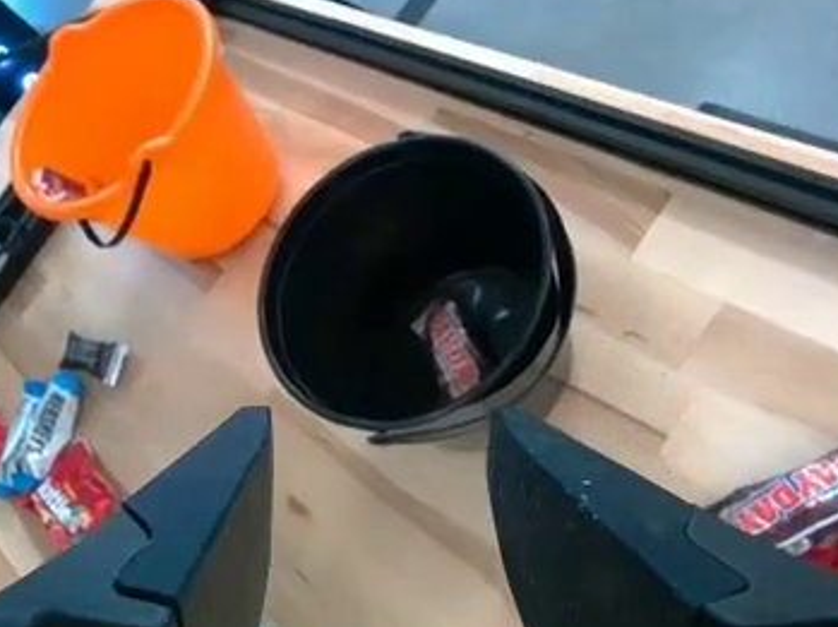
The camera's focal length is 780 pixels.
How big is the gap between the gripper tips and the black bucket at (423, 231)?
Approx. 335 millimeters
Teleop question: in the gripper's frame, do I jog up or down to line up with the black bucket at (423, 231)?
Down
